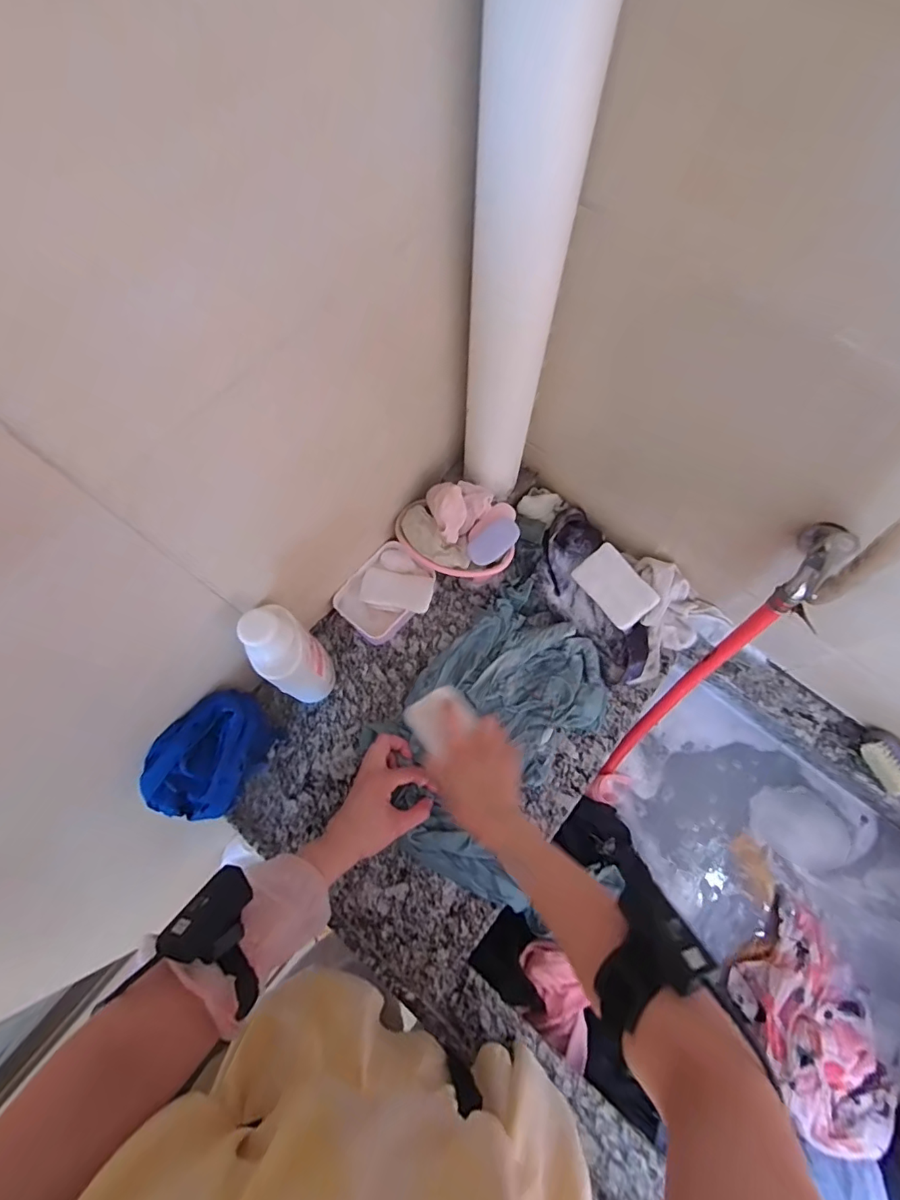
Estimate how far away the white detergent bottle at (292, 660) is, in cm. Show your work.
Edges: (243, 614), (326, 697)
Actual size ≈ 13.2 cm
Apparent size = √((326 − 243)² + (697 − 614)²) = 117 px
Focal length ≈ 500 px
Distance = focal length × actual size / apparent size = 500 × 13.2 / 117 = 56.4 cm
